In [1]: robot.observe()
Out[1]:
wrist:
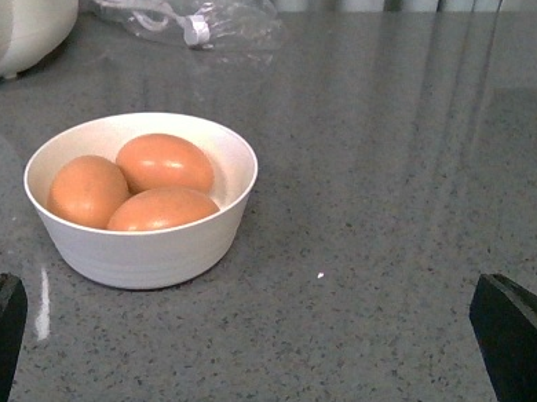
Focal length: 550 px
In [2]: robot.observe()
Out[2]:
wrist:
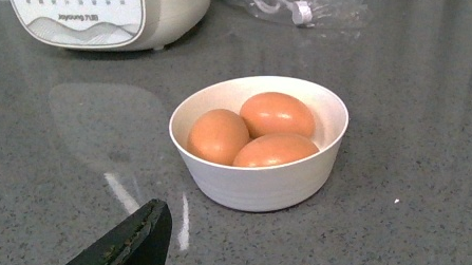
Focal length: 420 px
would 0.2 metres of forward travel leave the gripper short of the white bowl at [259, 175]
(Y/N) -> N
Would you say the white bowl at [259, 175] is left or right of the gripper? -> I'd say left.
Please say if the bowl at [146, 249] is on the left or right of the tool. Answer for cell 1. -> From what I can see, left.
